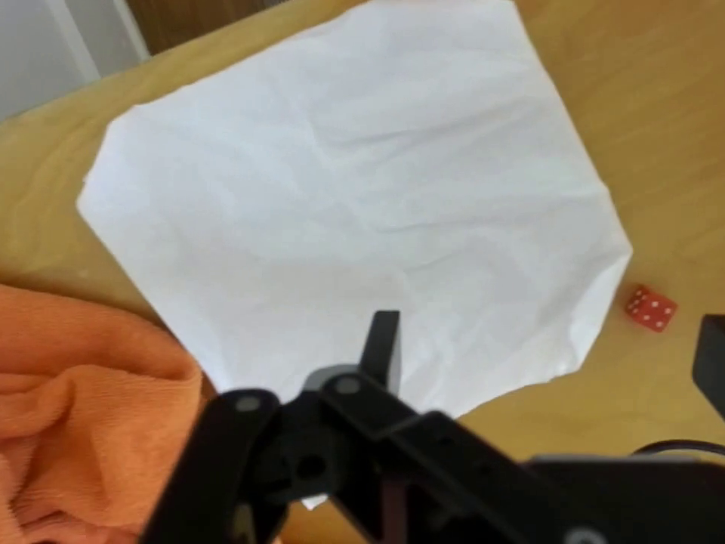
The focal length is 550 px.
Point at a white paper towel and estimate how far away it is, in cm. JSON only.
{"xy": [353, 180], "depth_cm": 24.7}
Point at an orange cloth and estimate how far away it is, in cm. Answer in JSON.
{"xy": [78, 380], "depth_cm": 24.5}
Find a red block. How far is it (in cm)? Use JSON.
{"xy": [652, 308], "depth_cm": 25.8}
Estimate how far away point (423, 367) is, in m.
0.265
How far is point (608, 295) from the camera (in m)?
0.252
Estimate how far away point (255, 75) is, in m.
0.237
